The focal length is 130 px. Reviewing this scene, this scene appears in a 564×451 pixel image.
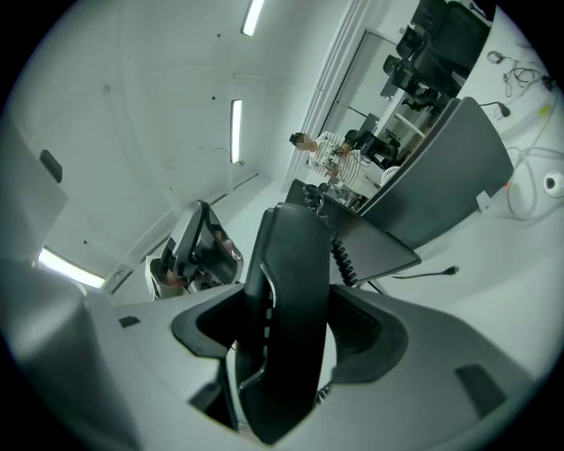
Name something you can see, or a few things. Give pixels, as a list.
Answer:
- coiled cord [343,256]

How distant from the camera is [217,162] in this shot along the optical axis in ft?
9.194

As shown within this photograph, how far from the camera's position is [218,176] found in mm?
3161

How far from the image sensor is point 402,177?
0.242 meters

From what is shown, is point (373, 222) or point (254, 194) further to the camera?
point (254, 194)

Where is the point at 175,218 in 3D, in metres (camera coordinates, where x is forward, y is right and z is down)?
(2.585, -2.529, -0.103)

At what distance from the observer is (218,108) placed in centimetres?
189.7

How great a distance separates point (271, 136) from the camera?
329.2 cm

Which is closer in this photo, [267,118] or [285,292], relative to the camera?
[285,292]

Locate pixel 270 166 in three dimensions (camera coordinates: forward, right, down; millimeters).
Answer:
(4084, -462, -1859)

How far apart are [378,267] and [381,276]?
0.055m

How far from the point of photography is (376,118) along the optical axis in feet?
6.128

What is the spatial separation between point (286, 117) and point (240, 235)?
310.6 cm

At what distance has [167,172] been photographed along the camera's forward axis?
6.043 ft

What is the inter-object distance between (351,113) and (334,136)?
6.047ft

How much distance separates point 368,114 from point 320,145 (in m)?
1.807

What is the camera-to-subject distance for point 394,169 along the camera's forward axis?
467 millimetres

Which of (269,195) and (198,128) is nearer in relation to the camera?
(198,128)
